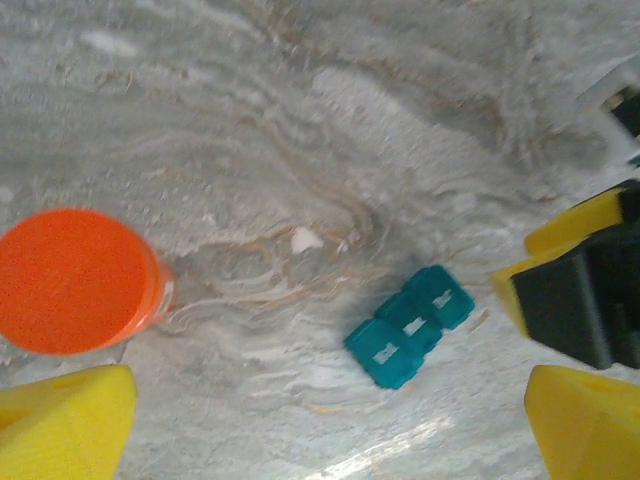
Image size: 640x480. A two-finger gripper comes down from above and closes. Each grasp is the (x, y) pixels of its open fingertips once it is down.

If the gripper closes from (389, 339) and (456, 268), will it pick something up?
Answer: No

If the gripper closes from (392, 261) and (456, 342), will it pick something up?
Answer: Yes

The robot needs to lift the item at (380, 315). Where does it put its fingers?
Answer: [[374, 286], [429, 357]]

